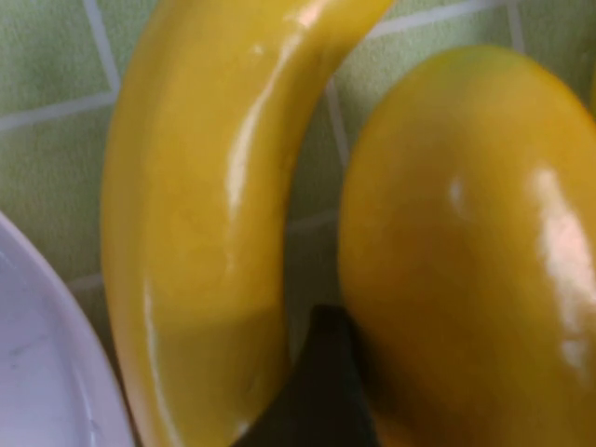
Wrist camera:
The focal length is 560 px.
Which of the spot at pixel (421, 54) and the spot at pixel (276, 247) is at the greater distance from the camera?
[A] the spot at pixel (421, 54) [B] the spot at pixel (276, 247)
A

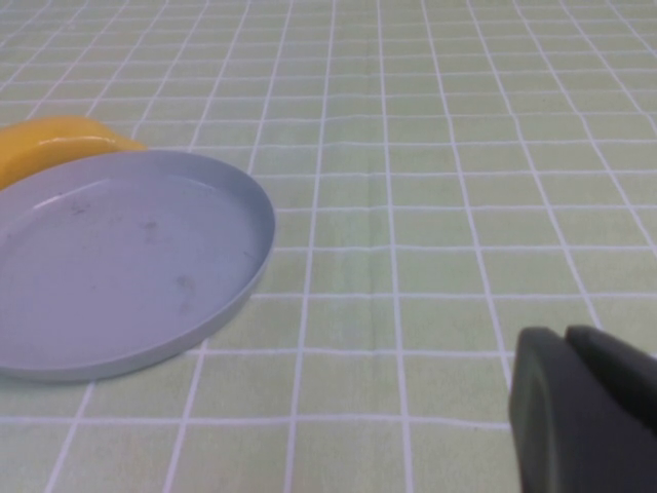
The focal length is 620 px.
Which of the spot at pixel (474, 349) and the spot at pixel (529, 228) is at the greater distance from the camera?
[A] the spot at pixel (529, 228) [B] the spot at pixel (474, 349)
A

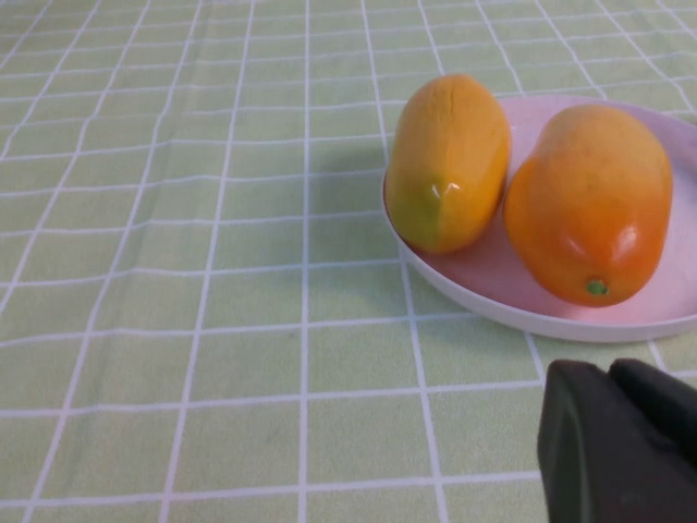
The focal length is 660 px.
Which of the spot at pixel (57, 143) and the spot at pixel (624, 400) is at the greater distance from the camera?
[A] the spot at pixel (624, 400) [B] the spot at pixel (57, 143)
B

